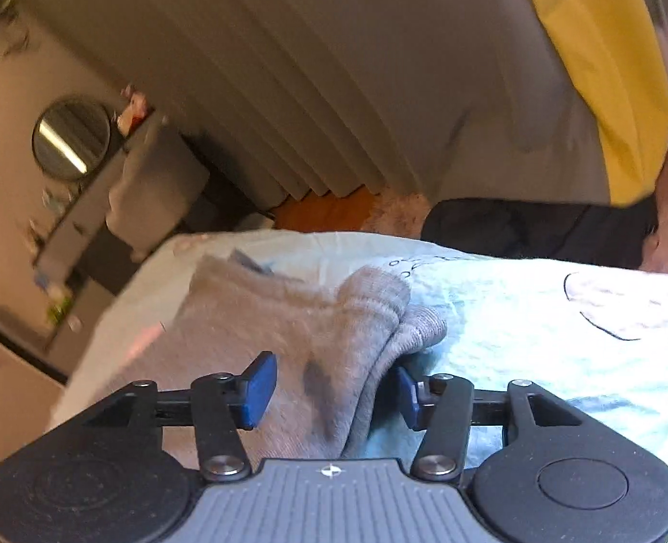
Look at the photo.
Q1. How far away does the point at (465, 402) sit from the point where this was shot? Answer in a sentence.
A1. The depth is 8.1 cm.

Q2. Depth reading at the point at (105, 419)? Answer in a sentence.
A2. The depth is 7.0 cm.

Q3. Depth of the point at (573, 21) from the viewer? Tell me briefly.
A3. Looks like 38.6 cm.

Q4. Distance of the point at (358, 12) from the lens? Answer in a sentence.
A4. I'd say 58.1 cm.

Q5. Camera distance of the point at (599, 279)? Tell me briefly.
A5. Depth: 15.1 cm.

